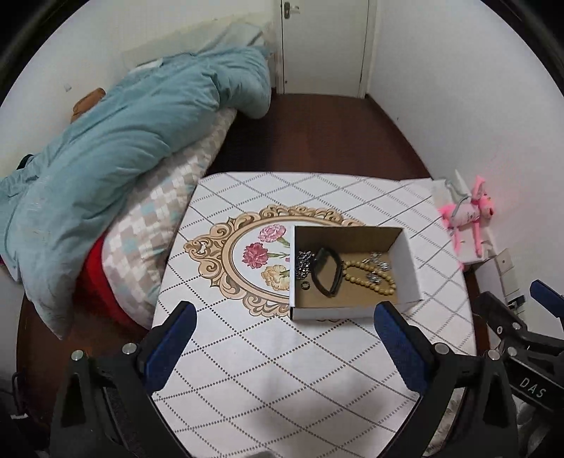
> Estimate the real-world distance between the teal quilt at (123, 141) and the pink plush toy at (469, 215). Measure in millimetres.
roughly 1117 millimetres
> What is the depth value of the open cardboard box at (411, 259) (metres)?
roughly 0.275 metres
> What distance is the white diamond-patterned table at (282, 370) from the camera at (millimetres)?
roughly 260 millimetres
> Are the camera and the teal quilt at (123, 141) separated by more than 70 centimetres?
no
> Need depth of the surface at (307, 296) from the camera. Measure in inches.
roughly 12.5 inches
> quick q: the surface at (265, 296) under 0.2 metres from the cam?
no
